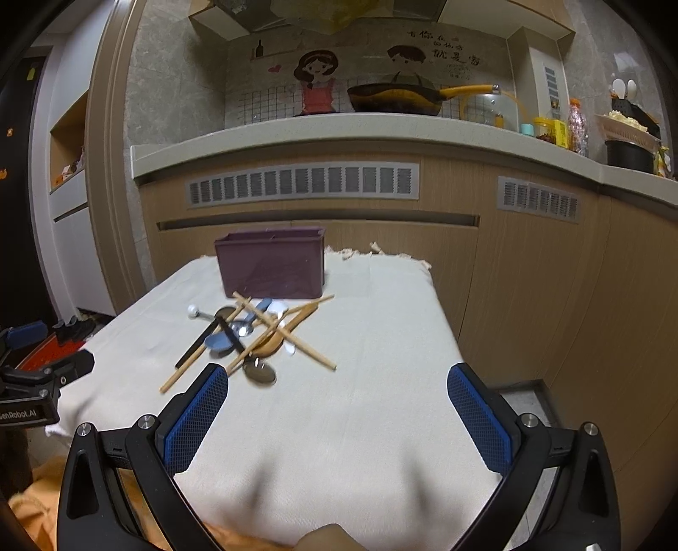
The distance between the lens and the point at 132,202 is 575 mm.
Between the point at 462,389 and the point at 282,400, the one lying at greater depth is the point at 282,400.
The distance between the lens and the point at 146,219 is 636 mm.
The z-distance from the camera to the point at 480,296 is 603 mm.
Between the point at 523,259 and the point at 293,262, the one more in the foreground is the point at 293,262.
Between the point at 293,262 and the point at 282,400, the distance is 218 mm.
